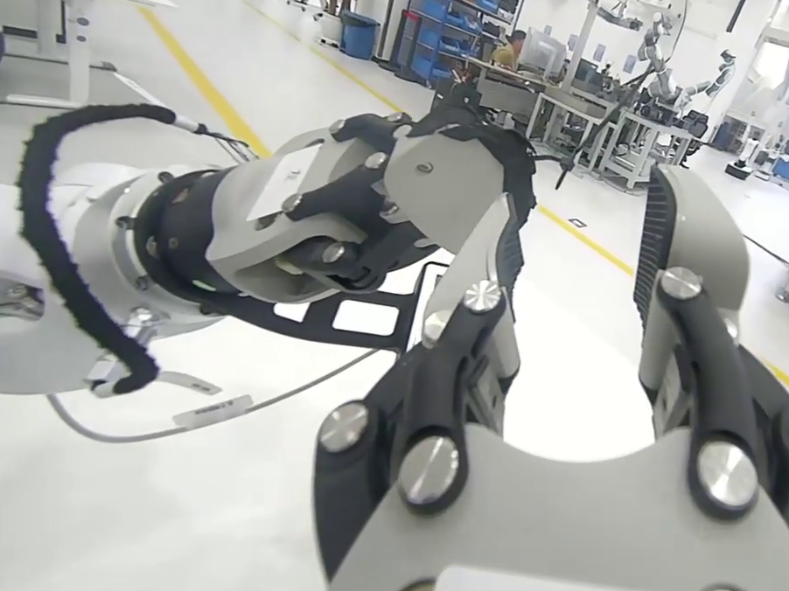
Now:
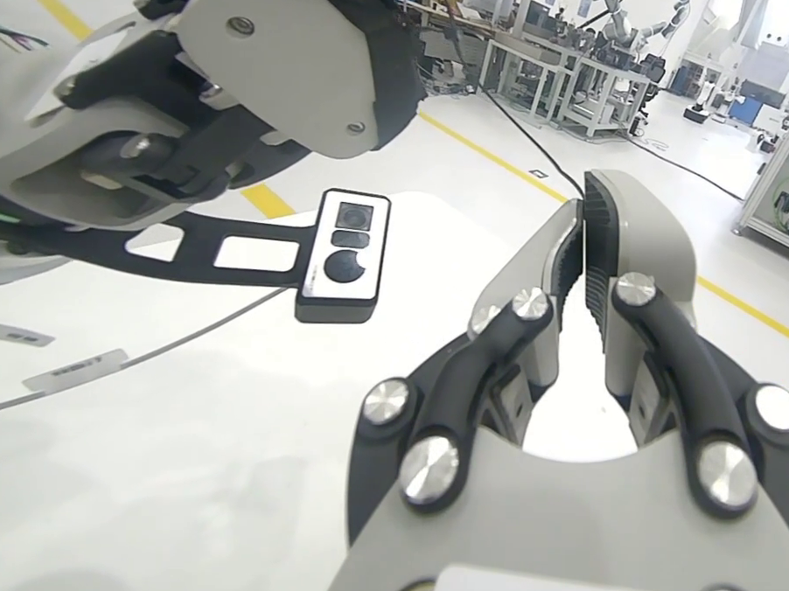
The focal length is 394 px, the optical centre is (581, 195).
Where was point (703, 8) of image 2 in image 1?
[747, 68]
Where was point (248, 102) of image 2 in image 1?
[415, 219]
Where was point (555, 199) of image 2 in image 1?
[591, 249]
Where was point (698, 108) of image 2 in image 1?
[740, 165]
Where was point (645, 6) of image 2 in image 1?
[690, 66]
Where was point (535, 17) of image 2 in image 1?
[584, 73]
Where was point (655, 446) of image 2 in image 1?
on the gripper
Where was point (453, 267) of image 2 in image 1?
hidden
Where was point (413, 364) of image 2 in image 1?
hidden
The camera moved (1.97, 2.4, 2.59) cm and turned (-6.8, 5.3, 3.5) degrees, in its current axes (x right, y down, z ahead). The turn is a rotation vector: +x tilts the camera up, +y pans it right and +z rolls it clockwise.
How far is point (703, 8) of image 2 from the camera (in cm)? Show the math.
Same point in image 1: (747, 68)
Lens distortion: small
Without the rotation = (747, 68) rotated by (6.8, -5.3, -3.5) degrees = (703, 10)
Shift in y = 10 − 8 = 2 px, too small to triangulate
Depth by eye ≈ 583.9 cm
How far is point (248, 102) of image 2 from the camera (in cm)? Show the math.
Same point in image 1: (415, 219)
Lens distortion: small
Without the rotation = (415, 219) rotated by (6.8, -5.3, -3.5) degrees = (371, 184)
Shift in x = 371 − 248 = 123 px
Pixels from centre = 371 − 581 = -210 px
Depth = (focal length × move right − pixels from centre × move ahead) / shift = (394 × 1.97 − (-210) × 2.59) / 123 = (776.18 − (-543.9)) / 123 = 1320.08 / 123 = 10.7 cm
